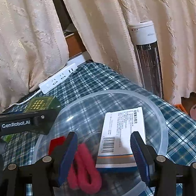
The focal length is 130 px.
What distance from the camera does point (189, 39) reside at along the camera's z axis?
689 mm

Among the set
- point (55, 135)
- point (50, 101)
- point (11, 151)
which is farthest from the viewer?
point (11, 151)

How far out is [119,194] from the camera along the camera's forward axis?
0.406ft

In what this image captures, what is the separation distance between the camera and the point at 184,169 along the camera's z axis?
6.0 cm

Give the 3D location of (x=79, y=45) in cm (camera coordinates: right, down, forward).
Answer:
(-9.3, -25.8, 58.6)

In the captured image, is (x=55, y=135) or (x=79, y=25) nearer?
(x=55, y=135)

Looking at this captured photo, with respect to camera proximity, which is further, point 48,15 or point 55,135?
point 48,15

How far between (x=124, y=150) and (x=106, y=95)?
13.9cm

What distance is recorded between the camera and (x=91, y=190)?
0.418 feet

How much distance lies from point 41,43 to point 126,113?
15.43 inches

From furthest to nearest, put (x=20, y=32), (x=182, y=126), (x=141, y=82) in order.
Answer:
(x=141, y=82)
(x=20, y=32)
(x=182, y=126)

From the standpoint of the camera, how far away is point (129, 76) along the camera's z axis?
1.895 ft

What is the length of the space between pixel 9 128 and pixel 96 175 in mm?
121

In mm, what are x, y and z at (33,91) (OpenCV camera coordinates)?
(-320, -33, 567)

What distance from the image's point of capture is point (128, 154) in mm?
140

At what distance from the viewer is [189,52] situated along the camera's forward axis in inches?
29.37

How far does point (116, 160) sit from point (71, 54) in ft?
1.80

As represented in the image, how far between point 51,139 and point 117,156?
15.4 cm

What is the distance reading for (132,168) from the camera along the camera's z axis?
0.13 m

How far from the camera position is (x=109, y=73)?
407 mm

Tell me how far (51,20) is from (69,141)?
47.0cm

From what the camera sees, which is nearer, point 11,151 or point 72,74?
point 11,151

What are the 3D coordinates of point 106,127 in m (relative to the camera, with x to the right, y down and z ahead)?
(0.012, 0.045, 0.188)
